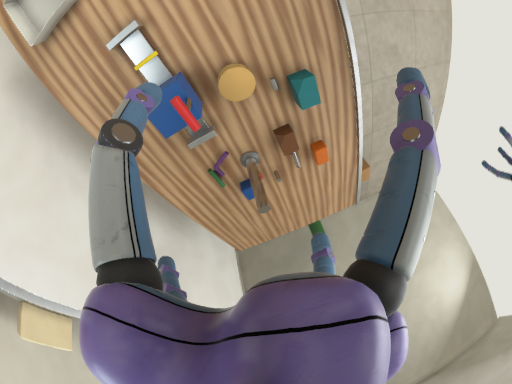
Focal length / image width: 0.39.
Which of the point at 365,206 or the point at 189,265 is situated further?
the point at 365,206

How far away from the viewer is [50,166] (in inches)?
18.77

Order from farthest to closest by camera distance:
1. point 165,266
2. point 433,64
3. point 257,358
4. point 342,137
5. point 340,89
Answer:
point 433,64 → point 342,137 → point 340,89 → point 165,266 → point 257,358

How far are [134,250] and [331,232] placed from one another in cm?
297.5

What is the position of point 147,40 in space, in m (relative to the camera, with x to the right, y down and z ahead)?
(-0.252, -0.352, 0.318)

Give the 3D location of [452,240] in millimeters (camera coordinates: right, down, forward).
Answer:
(2833, 699, 1799)

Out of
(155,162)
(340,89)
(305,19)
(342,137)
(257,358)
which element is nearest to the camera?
(257,358)

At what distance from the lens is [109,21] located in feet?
0.806

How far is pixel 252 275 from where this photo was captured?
284.4 centimetres

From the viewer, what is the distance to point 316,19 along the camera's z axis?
35.5cm

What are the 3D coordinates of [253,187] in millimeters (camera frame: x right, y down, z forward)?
(-7, -13, 587)

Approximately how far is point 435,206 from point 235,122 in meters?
3.272

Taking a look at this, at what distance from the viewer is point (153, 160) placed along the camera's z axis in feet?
1.952

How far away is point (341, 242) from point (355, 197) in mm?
1798

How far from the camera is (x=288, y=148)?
619 mm

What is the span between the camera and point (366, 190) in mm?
2610

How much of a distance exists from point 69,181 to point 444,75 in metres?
3.231

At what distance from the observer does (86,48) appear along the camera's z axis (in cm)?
26.8

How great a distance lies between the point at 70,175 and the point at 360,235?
3.071 metres

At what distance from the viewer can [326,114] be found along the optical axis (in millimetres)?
599

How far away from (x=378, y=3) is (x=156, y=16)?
5.078ft

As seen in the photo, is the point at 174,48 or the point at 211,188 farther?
the point at 211,188

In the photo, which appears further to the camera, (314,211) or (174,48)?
(314,211)
